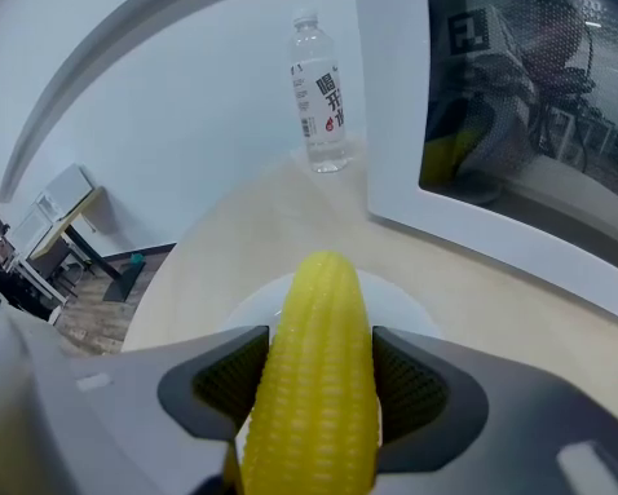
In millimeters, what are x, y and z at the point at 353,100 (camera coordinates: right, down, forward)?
(197, -674, 738)

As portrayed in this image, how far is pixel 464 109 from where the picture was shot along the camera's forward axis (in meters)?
0.077

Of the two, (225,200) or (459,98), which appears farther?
(225,200)

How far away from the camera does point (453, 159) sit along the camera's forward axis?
0.332 feet

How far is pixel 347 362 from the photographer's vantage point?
0.086 meters

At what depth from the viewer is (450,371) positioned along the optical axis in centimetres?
5.5

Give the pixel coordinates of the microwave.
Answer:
(529, 92)

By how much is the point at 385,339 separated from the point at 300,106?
0.282 meters

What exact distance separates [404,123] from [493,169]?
66mm

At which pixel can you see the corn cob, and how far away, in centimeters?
(318, 312), 10.1 centimeters

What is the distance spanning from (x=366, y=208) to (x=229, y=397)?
204mm

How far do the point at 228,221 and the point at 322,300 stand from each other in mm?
199

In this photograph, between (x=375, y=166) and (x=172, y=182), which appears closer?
(x=375, y=166)

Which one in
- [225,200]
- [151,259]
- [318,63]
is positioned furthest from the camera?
[151,259]

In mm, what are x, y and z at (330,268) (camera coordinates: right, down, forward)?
(13, 12, 115)

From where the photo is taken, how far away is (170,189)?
3.523 ft

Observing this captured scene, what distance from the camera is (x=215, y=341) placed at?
8.5 centimetres

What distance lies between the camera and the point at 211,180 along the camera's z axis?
104.4 cm

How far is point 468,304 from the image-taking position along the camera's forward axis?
116 mm

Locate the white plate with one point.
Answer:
[406,297]
